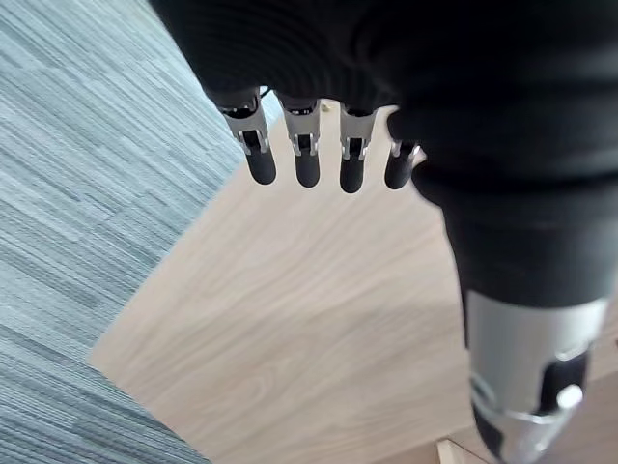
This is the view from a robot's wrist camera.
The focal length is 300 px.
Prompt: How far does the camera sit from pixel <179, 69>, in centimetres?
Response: 115.0 cm

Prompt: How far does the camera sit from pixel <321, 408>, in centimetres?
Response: 36.3 cm

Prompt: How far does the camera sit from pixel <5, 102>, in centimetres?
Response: 61.5 cm

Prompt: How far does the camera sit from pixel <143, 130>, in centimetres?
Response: 85.5 cm

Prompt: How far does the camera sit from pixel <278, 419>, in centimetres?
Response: 39.3 cm

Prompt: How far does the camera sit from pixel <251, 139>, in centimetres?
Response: 12.8 cm

